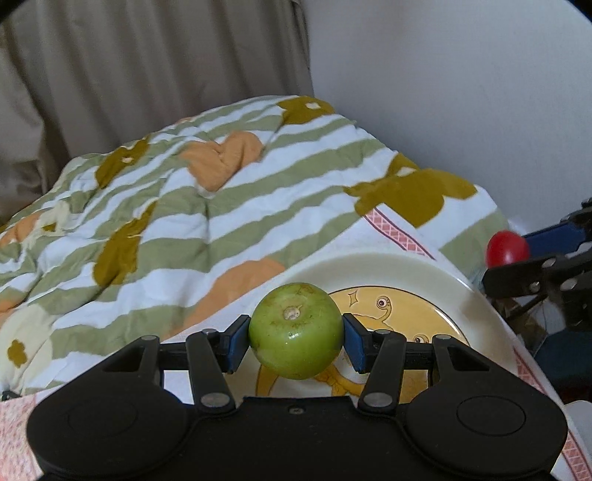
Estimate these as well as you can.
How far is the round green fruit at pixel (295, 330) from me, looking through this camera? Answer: The round green fruit at pixel (295, 330) sits about 4.9 in away.
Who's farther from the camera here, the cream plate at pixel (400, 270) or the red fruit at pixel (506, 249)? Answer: The cream plate is the more distant one.
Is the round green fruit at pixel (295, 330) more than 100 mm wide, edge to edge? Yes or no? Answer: No
